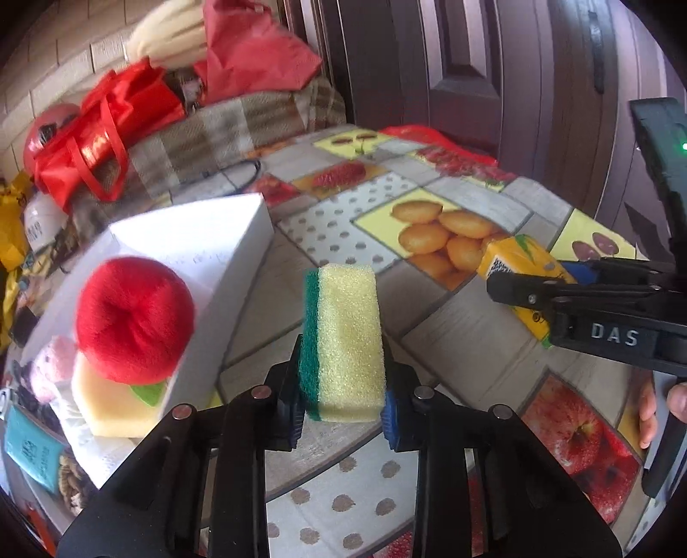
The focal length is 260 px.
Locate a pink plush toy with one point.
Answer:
(54, 365)

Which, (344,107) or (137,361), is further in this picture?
(344,107)

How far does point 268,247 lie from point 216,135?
17.24 inches

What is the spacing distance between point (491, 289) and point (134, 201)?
659mm

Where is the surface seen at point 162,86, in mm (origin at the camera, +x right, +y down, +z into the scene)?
(-398, -434, 367)

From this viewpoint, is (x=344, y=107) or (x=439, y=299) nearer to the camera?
(x=439, y=299)

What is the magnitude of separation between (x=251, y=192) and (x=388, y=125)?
21.43 inches

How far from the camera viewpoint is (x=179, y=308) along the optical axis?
107 mm

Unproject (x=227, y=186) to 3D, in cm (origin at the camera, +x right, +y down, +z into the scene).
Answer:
(-17.3, -14.6, 36.4)

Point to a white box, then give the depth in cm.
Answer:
(241, 241), 16.8 cm

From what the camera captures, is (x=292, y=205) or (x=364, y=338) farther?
(x=292, y=205)

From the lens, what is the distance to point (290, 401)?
74 millimetres

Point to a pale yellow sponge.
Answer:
[112, 408]

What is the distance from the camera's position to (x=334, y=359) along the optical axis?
0.086 metres

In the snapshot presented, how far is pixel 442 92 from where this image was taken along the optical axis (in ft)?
1.700

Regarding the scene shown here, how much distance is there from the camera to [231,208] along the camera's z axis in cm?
21.7

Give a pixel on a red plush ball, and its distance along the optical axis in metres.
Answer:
(133, 318), 0.090 metres

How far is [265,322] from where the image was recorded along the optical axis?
0.561 ft

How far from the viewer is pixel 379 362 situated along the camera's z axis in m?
0.089

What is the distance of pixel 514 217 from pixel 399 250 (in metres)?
0.130

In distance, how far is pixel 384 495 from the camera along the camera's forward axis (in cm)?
8.9
